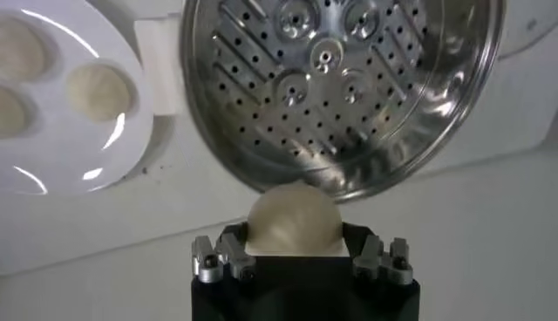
Query: I need to know which of the baozi located at <290, 220> and the spot at pixel <329, 110> is farther from the camera.
Result: The spot at pixel <329, 110>.
Query: The spot at pixel <418, 153> is how far from the camera?
Result: 317 millimetres.
Query: Estimate depth: the spot at pixel <497, 180>.
Result: 656 millimetres.
